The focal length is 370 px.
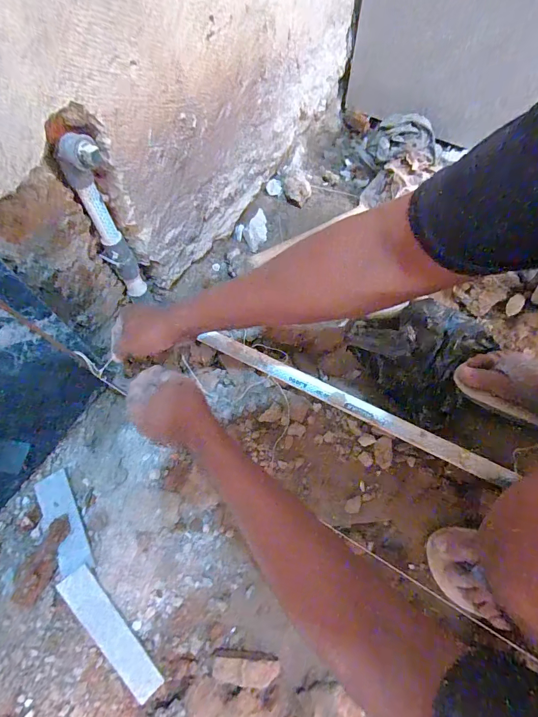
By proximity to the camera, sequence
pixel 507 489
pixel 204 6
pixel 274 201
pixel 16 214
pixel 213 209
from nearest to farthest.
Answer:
1. pixel 16 214
2. pixel 204 6
3. pixel 507 489
4. pixel 213 209
5. pixel 274 201

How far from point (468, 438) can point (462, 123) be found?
0.728 meters

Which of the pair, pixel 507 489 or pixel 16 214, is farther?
pixel 507 489

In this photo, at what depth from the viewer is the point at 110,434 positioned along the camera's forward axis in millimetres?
573

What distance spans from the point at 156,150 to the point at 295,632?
2.099 feet

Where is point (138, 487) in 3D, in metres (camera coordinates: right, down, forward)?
(-0.184, 0.182, 0.525)

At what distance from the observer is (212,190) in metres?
0.627

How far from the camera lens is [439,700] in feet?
1.449

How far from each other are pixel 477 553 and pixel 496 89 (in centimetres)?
88.8

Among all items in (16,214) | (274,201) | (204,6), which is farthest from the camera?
(274,201)

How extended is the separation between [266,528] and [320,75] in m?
0.857

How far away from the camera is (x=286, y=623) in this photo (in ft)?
1.558

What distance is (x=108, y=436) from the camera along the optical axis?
1.871ft

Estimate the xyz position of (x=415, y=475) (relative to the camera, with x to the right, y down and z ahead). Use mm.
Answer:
(213, 170, 541)

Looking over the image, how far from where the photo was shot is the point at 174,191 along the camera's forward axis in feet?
1.789

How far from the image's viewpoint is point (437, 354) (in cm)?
60.6

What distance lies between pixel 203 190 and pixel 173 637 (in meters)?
0.638

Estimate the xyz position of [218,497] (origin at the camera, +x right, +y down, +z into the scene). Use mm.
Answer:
(-73, 199, 534)

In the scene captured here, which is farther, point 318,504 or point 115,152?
point 318,504

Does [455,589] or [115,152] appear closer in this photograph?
[115,152]

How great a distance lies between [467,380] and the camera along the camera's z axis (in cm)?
58.2

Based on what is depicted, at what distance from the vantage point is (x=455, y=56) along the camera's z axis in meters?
0.732

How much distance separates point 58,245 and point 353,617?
59.1cm
